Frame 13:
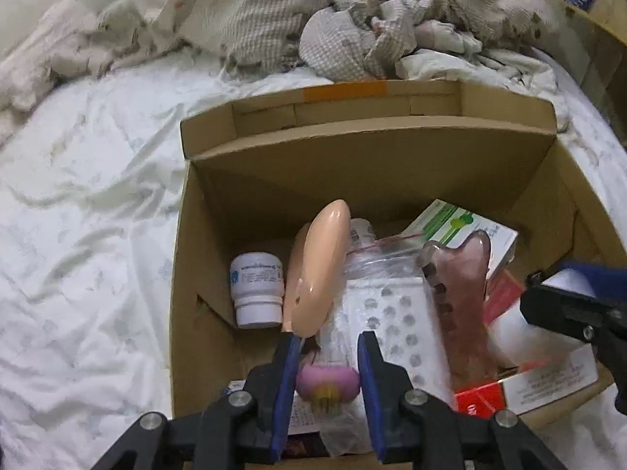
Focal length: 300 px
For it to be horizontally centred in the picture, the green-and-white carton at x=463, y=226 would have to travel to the left.
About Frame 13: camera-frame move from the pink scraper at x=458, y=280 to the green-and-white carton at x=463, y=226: 0.8 inches right, 1.5 inches up and 1.3 inches forward
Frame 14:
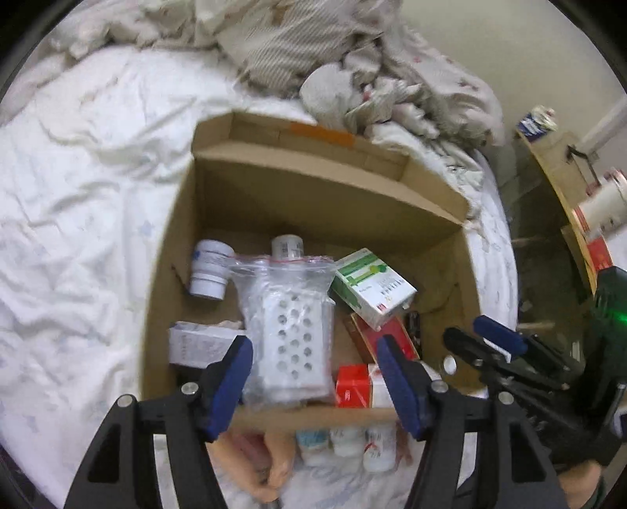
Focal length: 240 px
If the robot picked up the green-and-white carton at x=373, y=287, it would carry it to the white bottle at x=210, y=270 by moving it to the left in the frame.
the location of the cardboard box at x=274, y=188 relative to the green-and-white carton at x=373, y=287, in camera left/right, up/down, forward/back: 3.6 inches left, 3.4 inches up and 1.4 inches back
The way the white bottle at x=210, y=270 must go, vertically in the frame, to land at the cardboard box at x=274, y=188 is up.
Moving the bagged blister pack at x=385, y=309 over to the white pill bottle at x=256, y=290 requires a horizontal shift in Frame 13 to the left.
